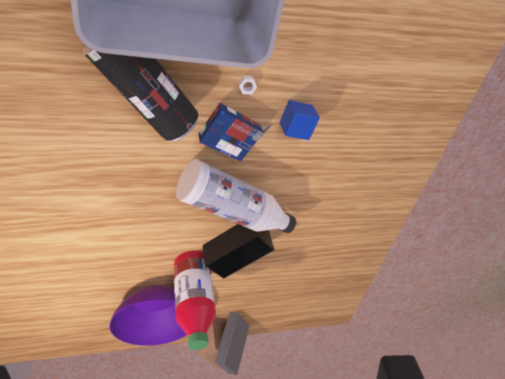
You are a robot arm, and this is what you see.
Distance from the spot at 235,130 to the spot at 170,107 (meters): 0.098
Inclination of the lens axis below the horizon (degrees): 47
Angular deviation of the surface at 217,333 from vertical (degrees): 0
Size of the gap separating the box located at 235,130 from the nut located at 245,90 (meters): 0.028
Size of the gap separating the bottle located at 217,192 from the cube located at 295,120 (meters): 0.096
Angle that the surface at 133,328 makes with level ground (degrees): 57
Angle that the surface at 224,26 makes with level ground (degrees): 90
